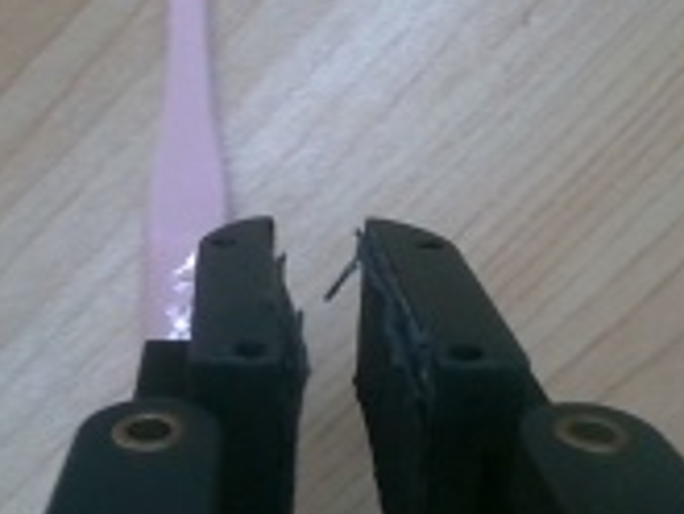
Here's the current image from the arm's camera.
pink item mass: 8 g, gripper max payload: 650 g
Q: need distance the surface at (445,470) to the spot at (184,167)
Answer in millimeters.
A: Somewhere around 71 millimeters.
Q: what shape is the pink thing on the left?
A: It's long and flat, with a narrow far end that widens toward the gripper.
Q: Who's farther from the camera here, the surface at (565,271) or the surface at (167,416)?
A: Farther: the surface at (565,271)
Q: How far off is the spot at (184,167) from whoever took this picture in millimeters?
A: Maybe 136 millimeters.
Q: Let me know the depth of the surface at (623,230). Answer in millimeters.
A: 140 millimeters from the camera.
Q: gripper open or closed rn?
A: It's open, with a gap between the two fingers.
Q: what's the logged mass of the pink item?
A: 8 g
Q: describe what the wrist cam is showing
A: Two dark gripper fingers with worn inner faces over a light wood-grain surface, with a long pink object lying on the left.
